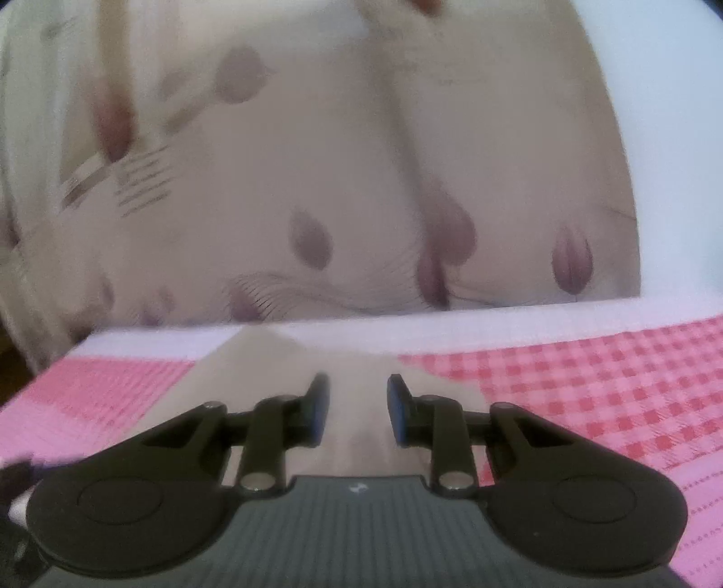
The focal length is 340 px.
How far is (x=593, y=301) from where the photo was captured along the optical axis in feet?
1.09

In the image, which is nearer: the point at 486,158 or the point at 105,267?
the point at 486,158

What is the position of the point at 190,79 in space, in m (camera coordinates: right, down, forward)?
(-0.223, -0.292, 0.327)

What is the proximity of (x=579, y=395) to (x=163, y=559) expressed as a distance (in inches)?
10.65

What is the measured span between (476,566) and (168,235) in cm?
52.3

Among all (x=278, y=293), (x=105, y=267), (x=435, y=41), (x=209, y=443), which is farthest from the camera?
(x=105, y=267)

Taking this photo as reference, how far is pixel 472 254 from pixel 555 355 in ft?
0.42

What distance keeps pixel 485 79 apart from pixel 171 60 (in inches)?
15.58

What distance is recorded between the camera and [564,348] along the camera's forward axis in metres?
0.27

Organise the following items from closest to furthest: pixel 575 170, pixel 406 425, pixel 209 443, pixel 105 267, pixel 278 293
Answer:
pixel 209 443 < pixel 406 425 < pixel 575 170 < pixel 278 293 < pixel 105 267

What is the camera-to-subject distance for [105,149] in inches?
13.00

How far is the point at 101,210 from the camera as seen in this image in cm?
46.9

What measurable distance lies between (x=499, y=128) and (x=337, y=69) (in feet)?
0.59

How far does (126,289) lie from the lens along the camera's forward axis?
1.782ft

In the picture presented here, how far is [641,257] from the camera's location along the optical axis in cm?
29.7

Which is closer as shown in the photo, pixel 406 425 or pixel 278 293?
pixel 406 425

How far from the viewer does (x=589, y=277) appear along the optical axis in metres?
0.33

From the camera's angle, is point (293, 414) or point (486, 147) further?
point (486, 147)

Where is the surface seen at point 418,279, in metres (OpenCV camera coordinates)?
(0.067, -0.027, 0.389)

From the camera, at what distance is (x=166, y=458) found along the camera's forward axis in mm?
57

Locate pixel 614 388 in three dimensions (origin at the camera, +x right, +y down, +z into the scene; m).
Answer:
(0.200, 0.067, 0.205)

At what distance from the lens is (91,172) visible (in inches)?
17.19

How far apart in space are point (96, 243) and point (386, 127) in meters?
0.59
